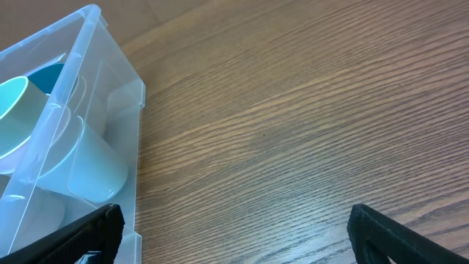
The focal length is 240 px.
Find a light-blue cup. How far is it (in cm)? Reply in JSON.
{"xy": [23, 99], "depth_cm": 18.2}
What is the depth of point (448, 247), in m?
0.156
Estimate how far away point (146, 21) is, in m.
0.560
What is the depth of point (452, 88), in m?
0.218
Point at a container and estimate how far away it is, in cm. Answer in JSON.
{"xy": [49, 48], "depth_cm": 36.2}
